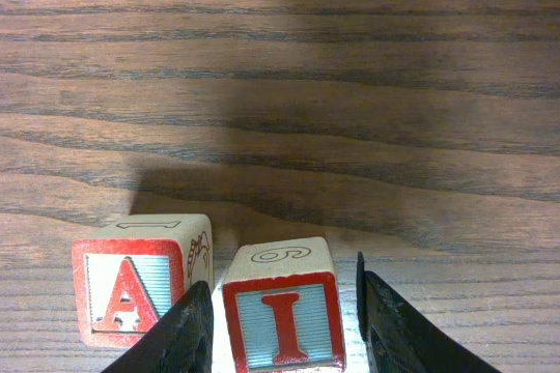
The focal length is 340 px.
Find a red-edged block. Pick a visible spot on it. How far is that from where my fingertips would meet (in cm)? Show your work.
Where the fingertips would meet: pixel (275, 308), depth ≈ 9.5 cm
Red-edged block: pixel (281, 285), depth ≈ 8.4 cm
Forward = object depth − fingertip depth = 8.4 − 9.5 = -1.1 cm
Right of the fingertips ≈ 0.1 cm
Down from the fingertips ≈ -1.0 cm
Distance = √(forward² + right² + down²) = √((-1.1)² + 0.1² + (-1.0)²) = 1.5 cm
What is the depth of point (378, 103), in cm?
10.7
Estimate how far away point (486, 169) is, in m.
0.108
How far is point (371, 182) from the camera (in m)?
0.110
